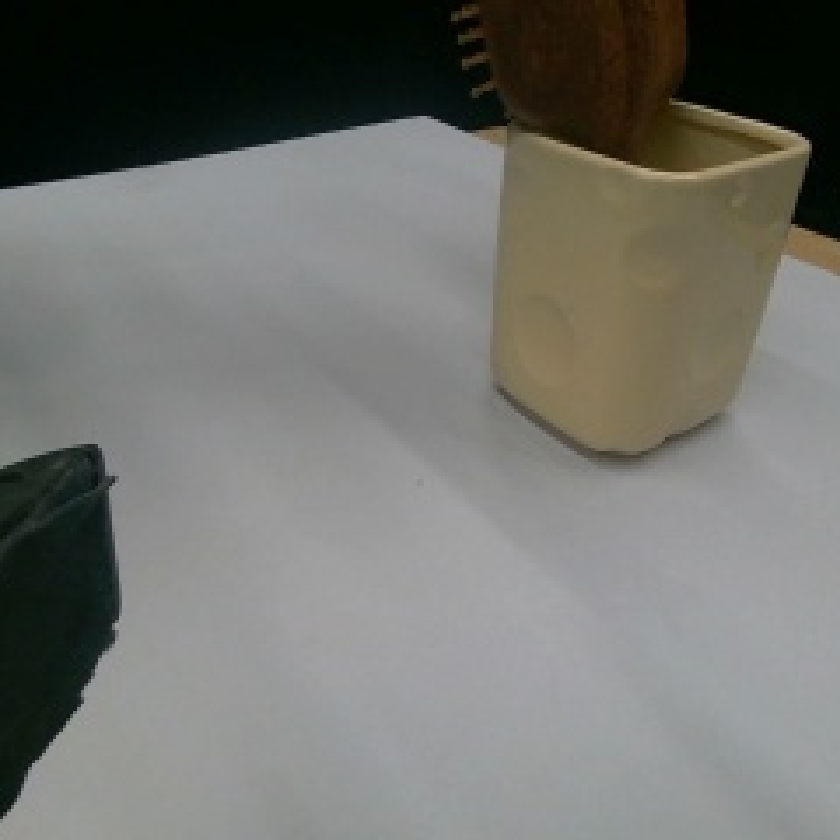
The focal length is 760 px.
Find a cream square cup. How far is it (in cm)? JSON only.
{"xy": [638, 246], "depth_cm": 23.2}
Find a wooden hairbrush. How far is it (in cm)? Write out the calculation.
Position in the image: (582, 57)
Edge pixels: (488, 82), (680, 82)
Size in pixels = 680 − 488 = 192 px
Real size ≈ 6.2 cm
Depth = focal length × real size ÷ size in pixels = 760 × 6.2 ÷ 192 = 24.5 cm
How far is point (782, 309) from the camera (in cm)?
38.8
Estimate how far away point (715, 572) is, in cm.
24.1
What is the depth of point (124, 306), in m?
0.381
